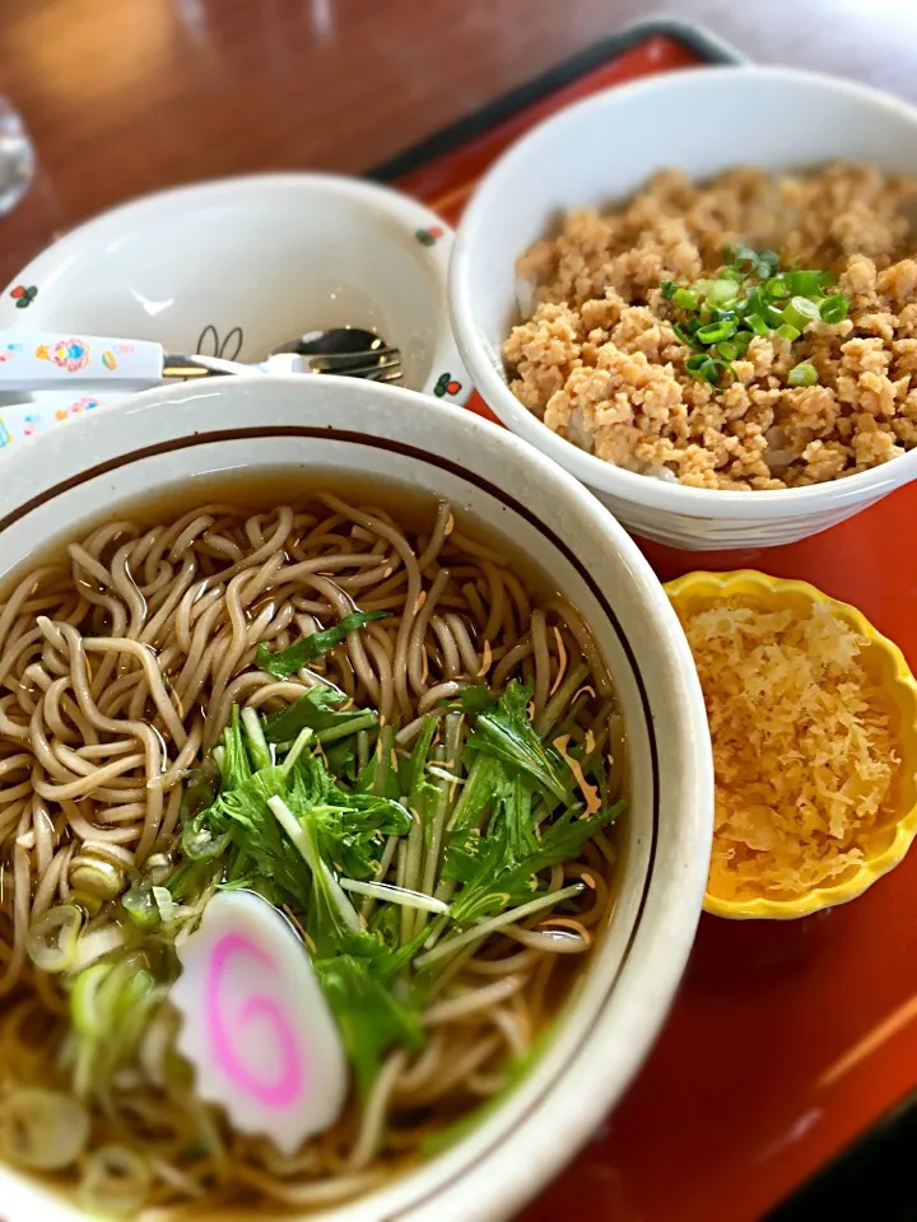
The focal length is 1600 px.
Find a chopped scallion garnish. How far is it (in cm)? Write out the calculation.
Pixel: (750, 311)
Endpoints: (673, 329), (841, 293)
Size in the image = √((841 - 673)² + (329 - 293)²) = 172 px
Physical size ≈ 4.6 cm
Distance from the camera = focal length · physical size / size in the image = 1600 · 4.6 / 172 = 42.8 cm
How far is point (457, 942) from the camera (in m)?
0.34
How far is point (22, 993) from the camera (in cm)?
35.0
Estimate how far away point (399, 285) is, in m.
0.47
